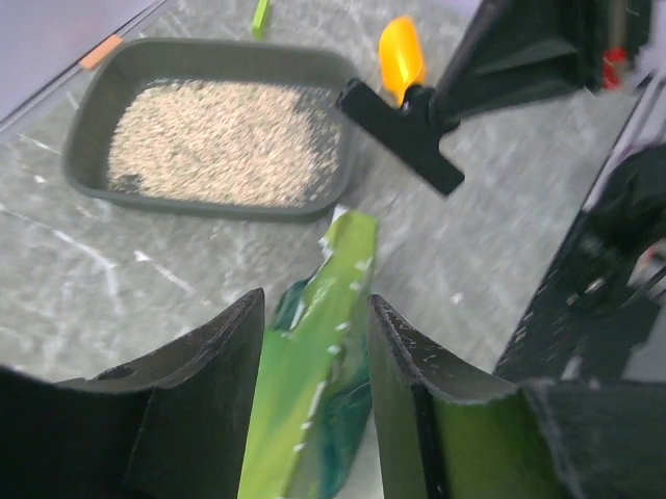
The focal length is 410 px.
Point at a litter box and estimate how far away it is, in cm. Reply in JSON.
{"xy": [147, 61], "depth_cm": 57.7}
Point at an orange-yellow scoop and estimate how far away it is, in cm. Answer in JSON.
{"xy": [401, 54], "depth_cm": 57.5}
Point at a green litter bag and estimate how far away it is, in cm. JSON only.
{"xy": [313, 400], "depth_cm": 25.2}
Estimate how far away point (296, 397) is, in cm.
25.6
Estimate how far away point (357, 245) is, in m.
0.30
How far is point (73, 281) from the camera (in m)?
0.49
